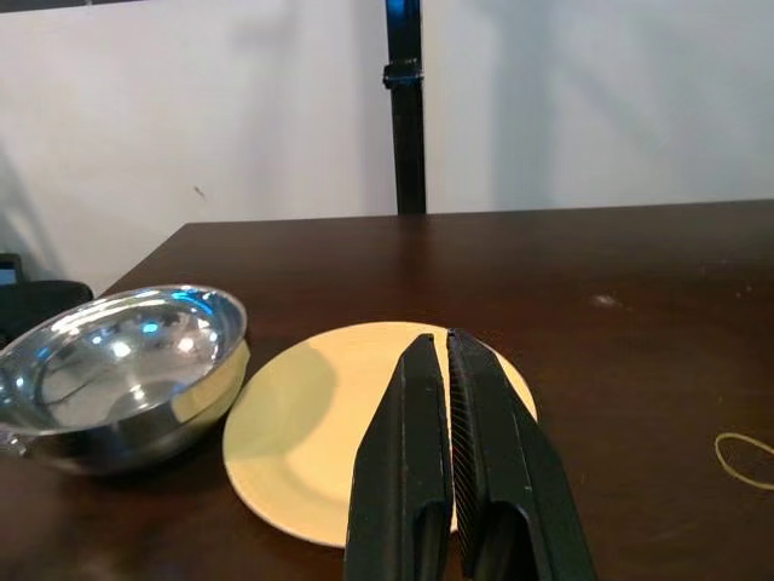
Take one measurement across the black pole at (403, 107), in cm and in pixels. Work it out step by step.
Actual size ≈ 4.7 cm
Opposite edges: (391, 107), (422, 107)
Apparent size = 422 - 391 = 31 px
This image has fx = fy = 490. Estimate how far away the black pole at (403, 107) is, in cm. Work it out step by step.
Depth = focal length * actual size / apparent size = 490 * 4.7 / 31 = 74.3 cm
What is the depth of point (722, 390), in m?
0.34
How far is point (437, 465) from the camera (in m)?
0.07
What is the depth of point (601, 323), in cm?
42.5
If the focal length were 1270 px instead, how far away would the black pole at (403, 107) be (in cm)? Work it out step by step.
Depth = focal length * actual size / apparent size = 1270 * 4.7 / 31 = 192.5 cm
